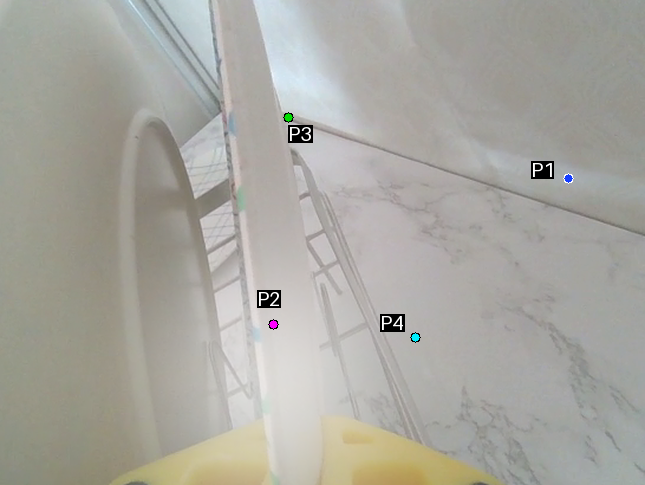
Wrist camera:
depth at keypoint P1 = 10.7 in
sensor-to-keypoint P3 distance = 22.4 in
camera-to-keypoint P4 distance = 11.2 in
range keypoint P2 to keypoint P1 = 10.3 in
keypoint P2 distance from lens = 2.4 in
